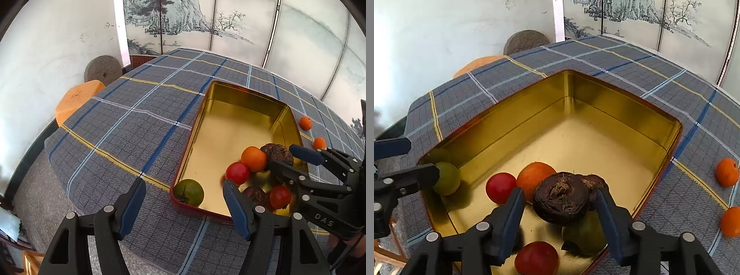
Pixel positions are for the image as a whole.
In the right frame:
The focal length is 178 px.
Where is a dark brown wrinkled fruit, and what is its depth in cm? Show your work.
Position in the image: (561, 199)
Opposite edges: (533, 195), (588, 200)
Size in pixels = sqrt((588 - 533)**2 + (200 - 195)**2) = 55 px
Physical size ~ 3.4 cm
Depth = focal length * physical size / size in pixels = 178 * 3.4 / 55 = 11.0 cm
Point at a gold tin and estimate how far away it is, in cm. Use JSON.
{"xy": [619, 100], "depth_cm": 20.8}
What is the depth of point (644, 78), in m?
0.314
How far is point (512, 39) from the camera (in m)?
1.289
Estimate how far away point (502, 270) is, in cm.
12.0
